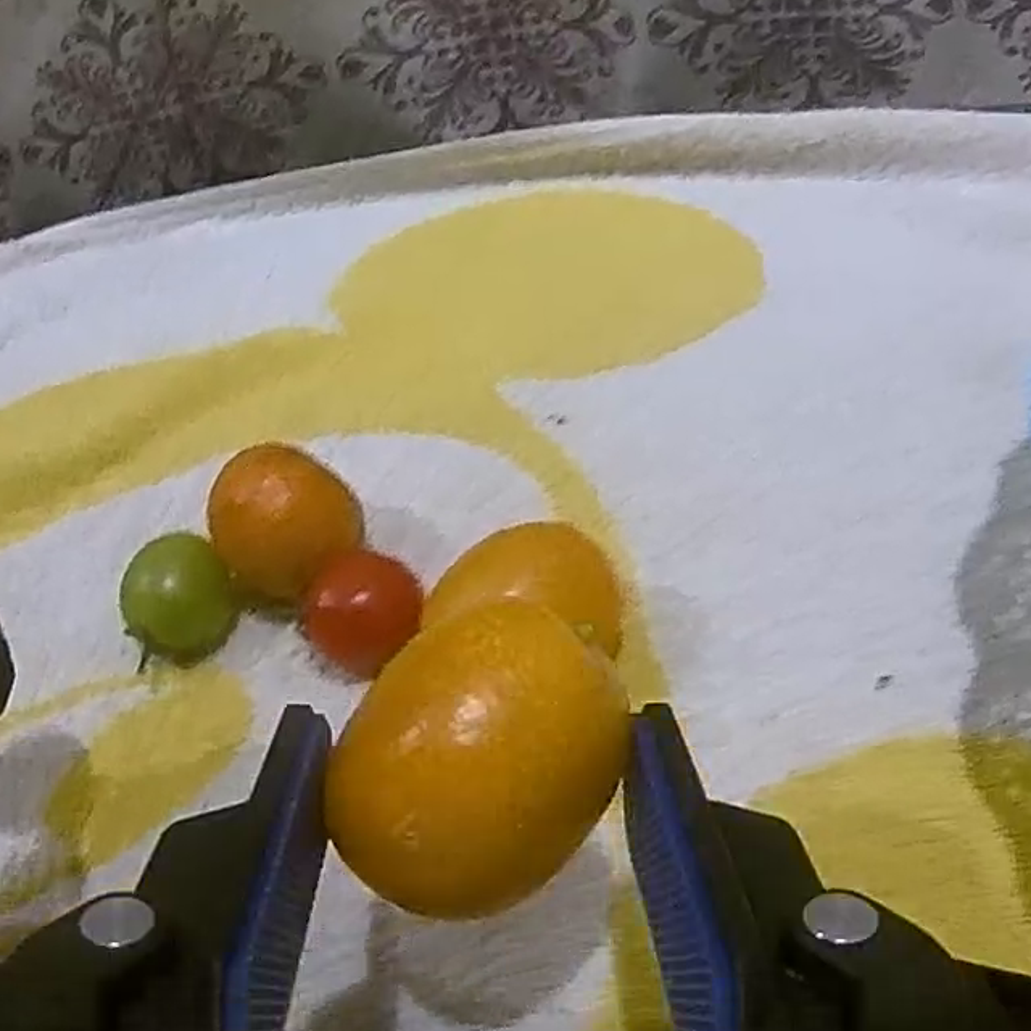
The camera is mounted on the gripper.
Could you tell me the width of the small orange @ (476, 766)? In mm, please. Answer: Looks like 38 mm.
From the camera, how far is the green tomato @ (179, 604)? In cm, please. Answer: That's 22.4 cm.
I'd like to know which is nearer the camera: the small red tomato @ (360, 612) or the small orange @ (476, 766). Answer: The small orange is closer.
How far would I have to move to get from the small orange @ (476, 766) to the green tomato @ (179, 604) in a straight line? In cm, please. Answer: Roughly 13.7 cm in a straight line.
